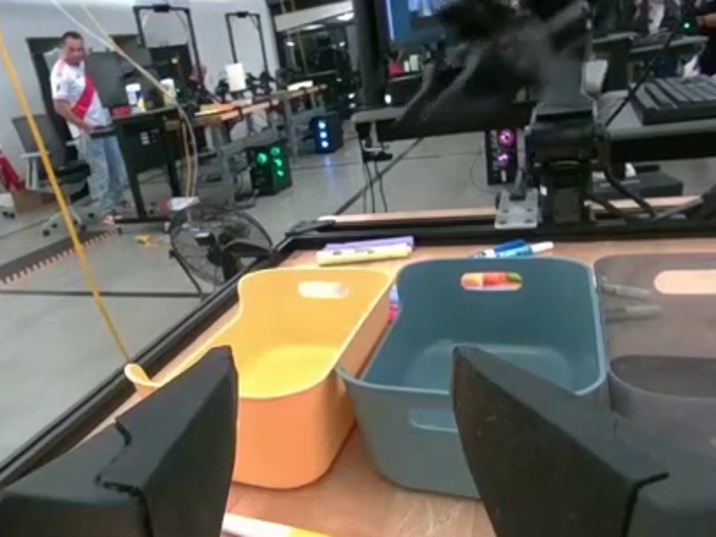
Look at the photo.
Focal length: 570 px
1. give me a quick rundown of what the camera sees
Several plastic bins sit side by side on a wooden tabletop, with a few markers lying around them and two dark gripper fingers in the foreground. Behind is a workshop or lab with desks, computers with lit fans and a floor fan. Someone in a white shirt with a red diagonal stripe stands at the upper left.
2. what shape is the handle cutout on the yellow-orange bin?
a rounded, elongated oval
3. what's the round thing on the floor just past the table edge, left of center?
It's a black floor fan.
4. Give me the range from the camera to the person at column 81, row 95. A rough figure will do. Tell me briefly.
The person at column 81, row 95 sits about 3615 millimeters away.
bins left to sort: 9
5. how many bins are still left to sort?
9 bins
